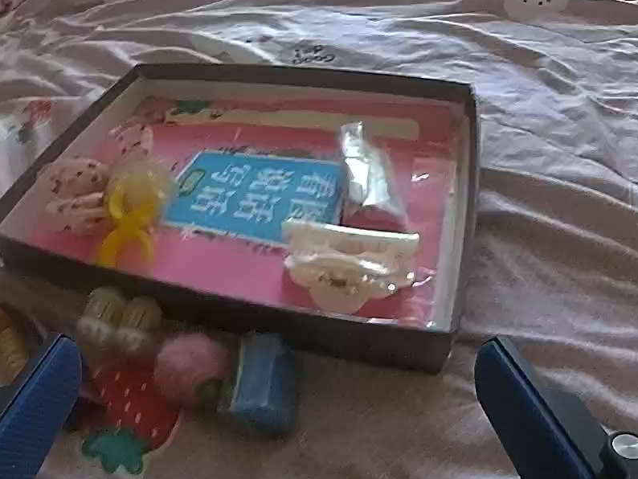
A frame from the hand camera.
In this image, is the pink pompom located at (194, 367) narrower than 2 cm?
no
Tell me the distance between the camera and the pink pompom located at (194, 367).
approximately 21.5 cm
